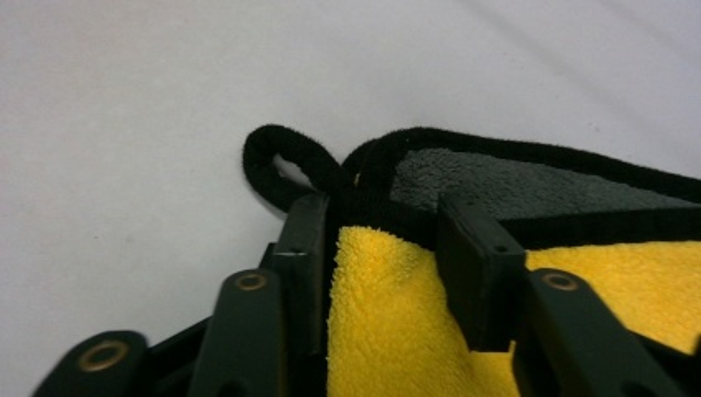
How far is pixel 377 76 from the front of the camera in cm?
14.2

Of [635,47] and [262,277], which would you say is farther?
[635,47]

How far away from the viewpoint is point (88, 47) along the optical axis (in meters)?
0.13

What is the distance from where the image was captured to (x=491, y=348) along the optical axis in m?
0.07

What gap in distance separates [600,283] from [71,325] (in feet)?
0.48

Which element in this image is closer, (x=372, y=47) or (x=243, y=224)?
(x=243, y=224)

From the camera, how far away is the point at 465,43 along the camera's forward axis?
157 mm

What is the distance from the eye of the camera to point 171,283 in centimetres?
10.2

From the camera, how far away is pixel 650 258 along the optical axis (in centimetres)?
10.7

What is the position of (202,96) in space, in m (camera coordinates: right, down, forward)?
(-0.052, -0.036, 0.127)

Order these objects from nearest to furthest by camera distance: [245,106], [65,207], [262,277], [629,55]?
[262,277], [65,207], [245,106], [629,55]

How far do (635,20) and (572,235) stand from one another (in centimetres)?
15.0

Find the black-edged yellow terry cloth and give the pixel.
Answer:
[397, 330]

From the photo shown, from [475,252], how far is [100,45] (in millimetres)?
144

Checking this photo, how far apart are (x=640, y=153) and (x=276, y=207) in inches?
5.95

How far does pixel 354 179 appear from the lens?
10.3 cm

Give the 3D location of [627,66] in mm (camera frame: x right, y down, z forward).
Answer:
(131, -62, 168)

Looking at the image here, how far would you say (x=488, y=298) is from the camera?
0.07 meters
